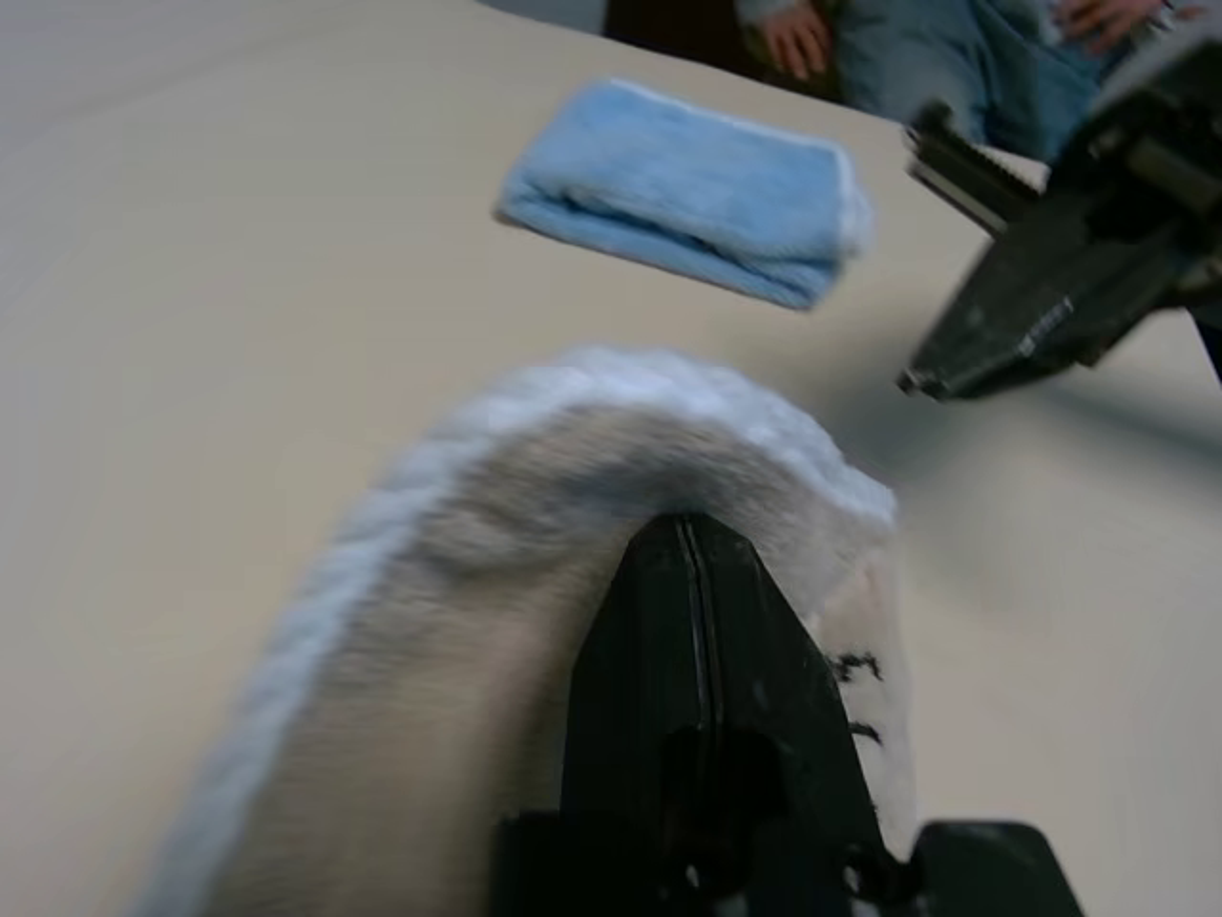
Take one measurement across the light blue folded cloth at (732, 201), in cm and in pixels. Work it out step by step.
Actual size ≈ 16.4 cm
Endpoints: (532, 143), (865, 241)
Size in the image = √((865 - 532)² + (241 - 143)²) = 347 px
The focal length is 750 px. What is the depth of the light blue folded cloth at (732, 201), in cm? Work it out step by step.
Depth = focal length × actual size / size in the image = 750 × 16.4 / 347 = 35.4 cm
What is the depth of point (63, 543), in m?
0.189
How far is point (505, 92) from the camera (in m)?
0.450
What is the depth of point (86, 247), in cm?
27.6
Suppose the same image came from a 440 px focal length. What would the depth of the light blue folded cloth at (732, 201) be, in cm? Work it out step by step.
Depth = focal length × actual size / size in the image = 440 × 16.4 / 347 = 20.8 cm
